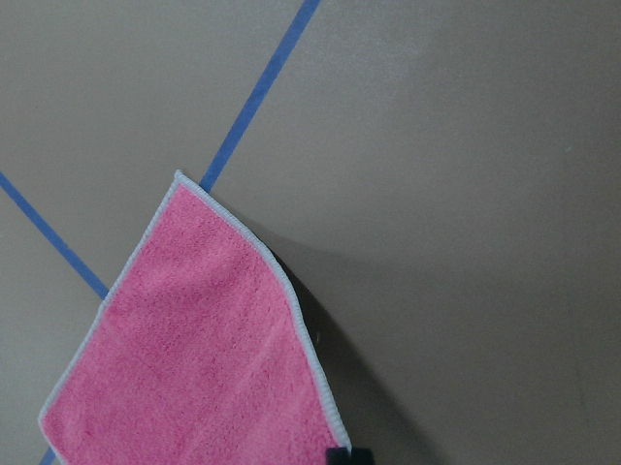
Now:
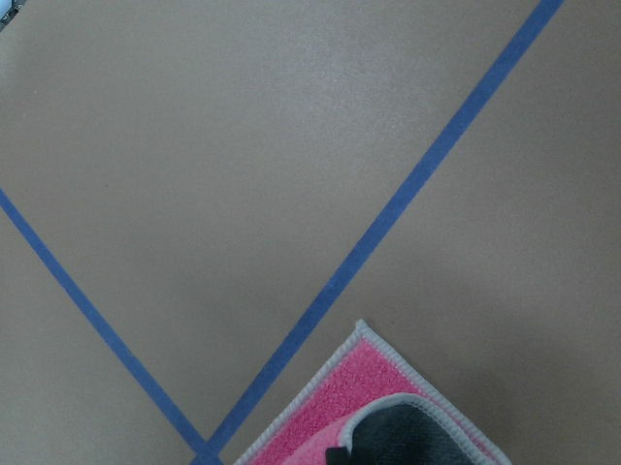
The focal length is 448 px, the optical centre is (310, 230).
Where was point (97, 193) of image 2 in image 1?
[28, 114]
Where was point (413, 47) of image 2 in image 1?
out of view
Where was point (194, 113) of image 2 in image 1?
[98, 31]
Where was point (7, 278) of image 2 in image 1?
out of view
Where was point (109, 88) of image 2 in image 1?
[28, 16]
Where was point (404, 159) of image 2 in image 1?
[264, 53]
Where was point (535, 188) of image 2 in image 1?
[365, 68]
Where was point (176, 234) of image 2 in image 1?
[92, 144]
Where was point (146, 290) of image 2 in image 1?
[73, 194]
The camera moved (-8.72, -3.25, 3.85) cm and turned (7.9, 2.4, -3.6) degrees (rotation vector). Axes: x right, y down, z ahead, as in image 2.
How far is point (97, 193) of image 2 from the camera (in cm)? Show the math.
Match in image 1: (28, 114)
Lens distortion: small
With the camera's turn undone = (28, 114) rotated by (-7.9, -2.4, 3.6) degrees = (16, 158)
Shift in x = 16 - 97 = -81 px
Pixels from centre = 16 - 310 = -294 px
Depth = (focal length · move right - pixels from centre · move ahead) / shift = (448 · (-8.72) - (-294) · 3.85) / (-81) = (-3906.56 - (-1131.9)) / (-81) = -2774.66 / (-81) = 34.3 cm
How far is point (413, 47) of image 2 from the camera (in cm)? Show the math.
Match in image 1: out of view, so can't triangulate
Depth ≈ 25.9 cm
